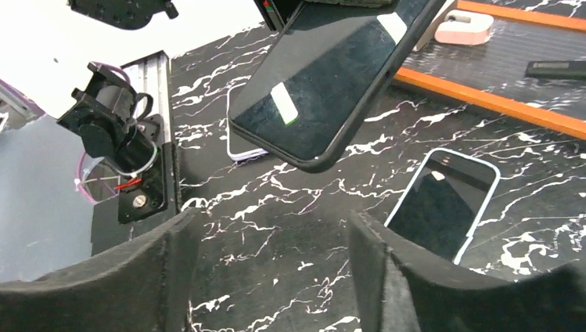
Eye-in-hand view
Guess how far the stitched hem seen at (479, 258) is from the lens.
I don't see the stitched hem anywhere in the frame.
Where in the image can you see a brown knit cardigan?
No brown knit cardigan in view, so I can't say.
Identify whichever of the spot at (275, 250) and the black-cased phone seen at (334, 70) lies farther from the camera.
The spot at (275, 250) is deeper.
